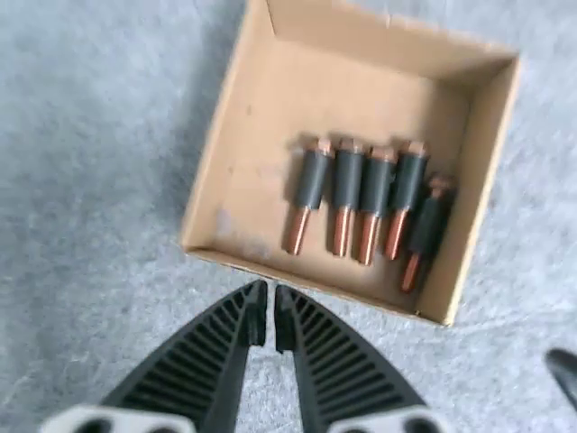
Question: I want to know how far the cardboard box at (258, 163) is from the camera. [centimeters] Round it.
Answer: It's roughly 27 centimeters from the lens.

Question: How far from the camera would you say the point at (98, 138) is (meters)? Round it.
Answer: Around 0.27 meters.

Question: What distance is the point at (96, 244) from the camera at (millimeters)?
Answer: That's 268 millimeters.

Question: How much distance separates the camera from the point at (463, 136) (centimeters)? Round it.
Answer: Looks like 26 centimeters.

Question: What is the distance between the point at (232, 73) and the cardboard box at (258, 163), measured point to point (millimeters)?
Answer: Best guess: 63 millimeters.

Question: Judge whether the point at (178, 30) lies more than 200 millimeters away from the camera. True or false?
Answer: True.

